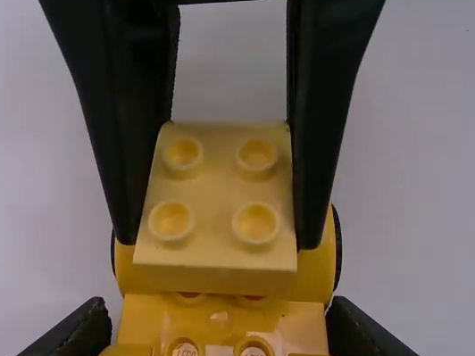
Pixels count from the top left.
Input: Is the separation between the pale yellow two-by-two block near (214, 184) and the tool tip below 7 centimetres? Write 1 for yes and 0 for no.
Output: 1
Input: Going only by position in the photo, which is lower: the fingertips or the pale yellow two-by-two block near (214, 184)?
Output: the fingertips
